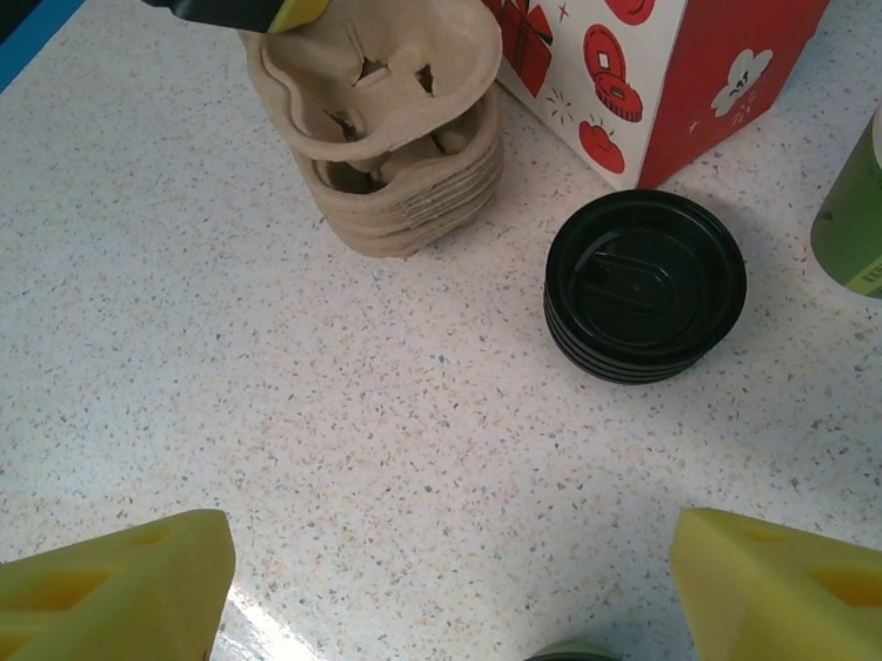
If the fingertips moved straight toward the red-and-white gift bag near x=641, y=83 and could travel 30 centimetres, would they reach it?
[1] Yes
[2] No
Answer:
1
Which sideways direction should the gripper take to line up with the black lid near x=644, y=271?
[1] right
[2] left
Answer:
1
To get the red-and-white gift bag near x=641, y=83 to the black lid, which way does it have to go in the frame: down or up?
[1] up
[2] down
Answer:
2
